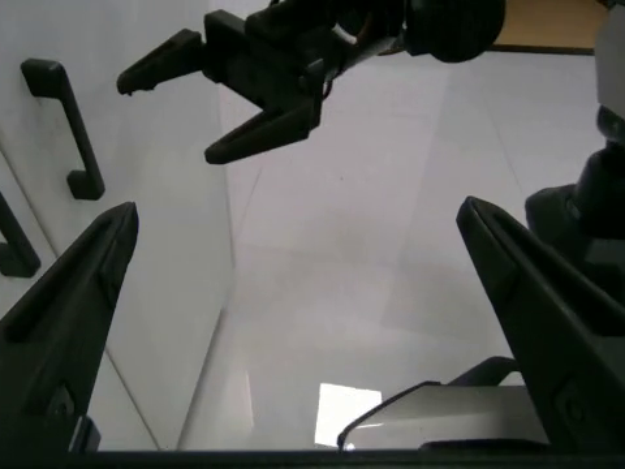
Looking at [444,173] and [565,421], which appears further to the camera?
[444,173]

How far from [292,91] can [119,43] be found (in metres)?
0.179

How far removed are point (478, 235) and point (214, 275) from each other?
0.601 m

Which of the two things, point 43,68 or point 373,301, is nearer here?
point 43,68

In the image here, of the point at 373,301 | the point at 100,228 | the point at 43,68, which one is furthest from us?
the point at 373,301

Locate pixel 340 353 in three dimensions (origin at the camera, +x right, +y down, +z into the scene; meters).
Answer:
(0.052, 0.229, 0.821)

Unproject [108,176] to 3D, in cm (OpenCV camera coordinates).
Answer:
(-17.6, -5.0, 35.0)

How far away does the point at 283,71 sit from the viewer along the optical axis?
0.921 ft

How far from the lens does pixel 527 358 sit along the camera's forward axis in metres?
0.102

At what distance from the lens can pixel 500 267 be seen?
0.366 ft

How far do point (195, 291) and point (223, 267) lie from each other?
5.03 inches

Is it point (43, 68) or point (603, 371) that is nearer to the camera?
point (603, 371)

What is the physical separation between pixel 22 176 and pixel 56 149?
39mm

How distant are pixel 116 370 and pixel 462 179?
108.2 cm

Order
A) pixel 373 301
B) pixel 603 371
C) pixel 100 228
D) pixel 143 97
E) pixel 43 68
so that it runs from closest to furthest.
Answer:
pixel 603 371 → pixel 100 228 → pixel 43 68 → pixel 143 97 → pixel 373 301

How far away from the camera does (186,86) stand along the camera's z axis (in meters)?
0.506

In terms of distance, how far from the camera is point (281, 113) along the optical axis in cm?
28.4

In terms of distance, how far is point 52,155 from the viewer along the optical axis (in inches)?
10.94

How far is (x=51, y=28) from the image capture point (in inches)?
10.51

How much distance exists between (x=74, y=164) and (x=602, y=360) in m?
0.328

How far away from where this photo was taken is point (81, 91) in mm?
304

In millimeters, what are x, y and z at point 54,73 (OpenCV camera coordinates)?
(-154, -96, 239)

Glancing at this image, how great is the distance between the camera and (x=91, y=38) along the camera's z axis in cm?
31.2
